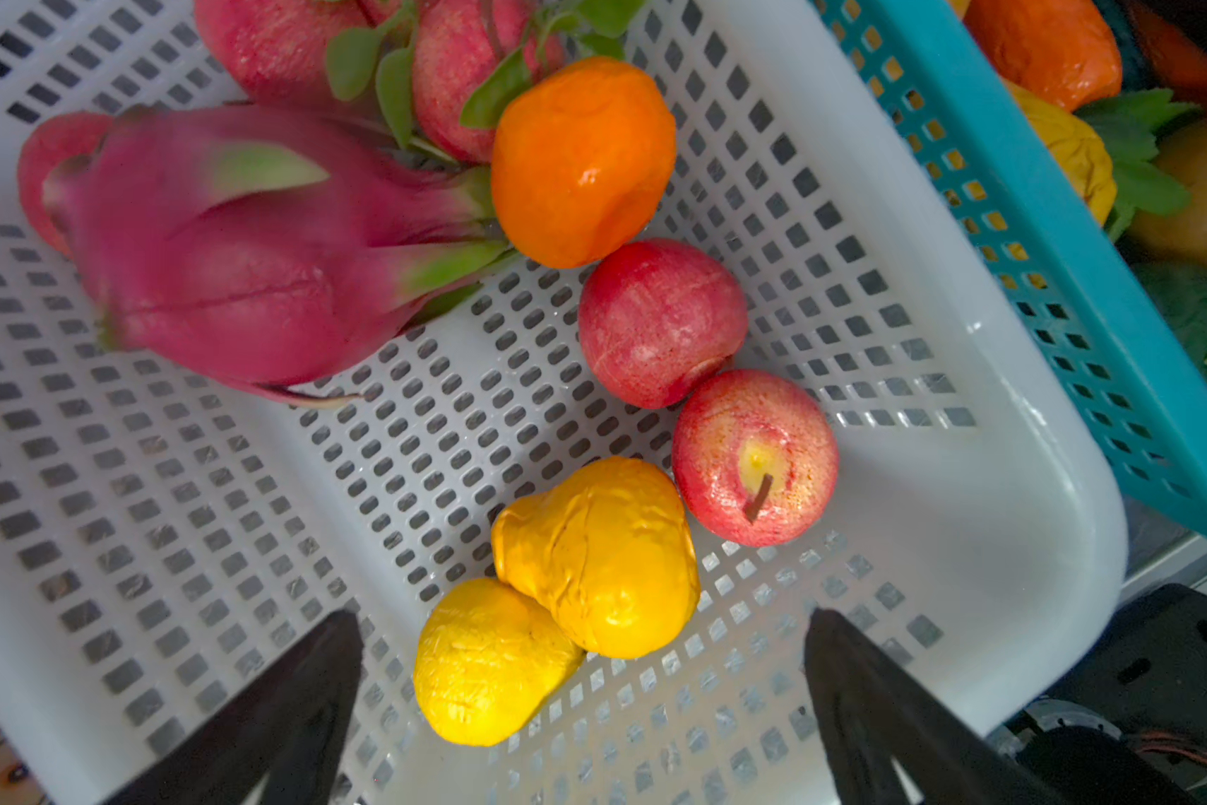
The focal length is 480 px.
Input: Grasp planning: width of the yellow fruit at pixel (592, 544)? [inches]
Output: ~2.4 inches
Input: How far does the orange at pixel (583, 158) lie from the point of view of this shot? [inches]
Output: ~5.1 inches
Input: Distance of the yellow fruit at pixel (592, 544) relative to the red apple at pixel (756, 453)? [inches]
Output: ~2.5 inches
